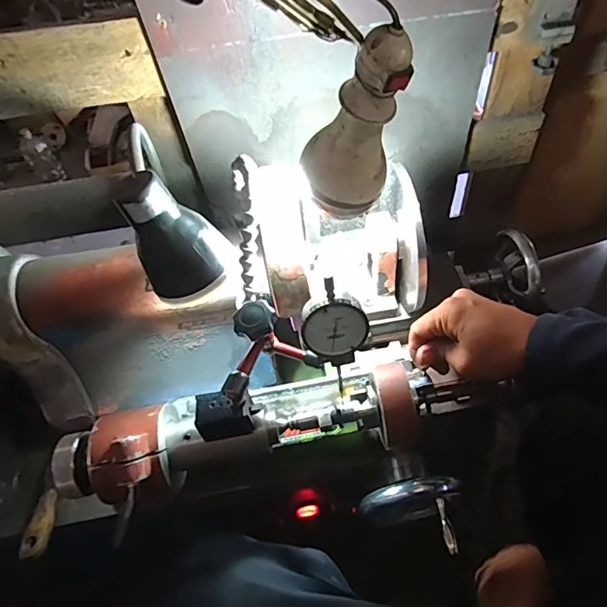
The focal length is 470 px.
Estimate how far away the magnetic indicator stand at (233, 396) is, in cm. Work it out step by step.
Edges: (205, 441), (301, 348)
Physical span ~ 11.9 cm
Span in the image = sqrt((301 - 205)**2 + (441 - 348)**2) = 134 px
Distance from the camera = focal length * physical span / span in the image = 470 * 11.9 / 134 = 41.7 cm
